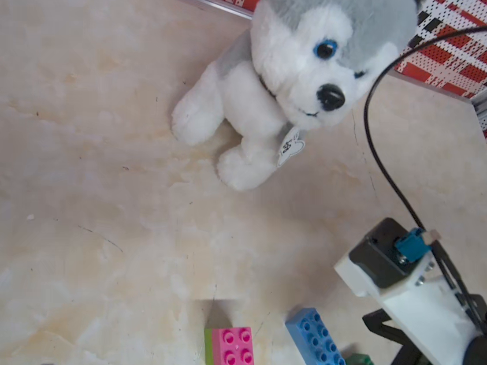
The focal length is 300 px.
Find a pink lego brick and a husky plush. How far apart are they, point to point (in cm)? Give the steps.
Pink lego brick: pixel (229, 355), depth: about 25.2 cm
Husky plush: pixel (285, 83), depth: about 22.8 cm
Difference across the image: about 21.0 cm
Depth difference = 25.2 - 22.8 = 2.4 cm
Total distance = sqrt(difference across the image^2 + depth difference^2) = sqrt(21.0^2 + 2.4^2) = 21.1 cm
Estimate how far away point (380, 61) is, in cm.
21.2
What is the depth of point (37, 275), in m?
0.257
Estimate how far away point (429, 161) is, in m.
0.511
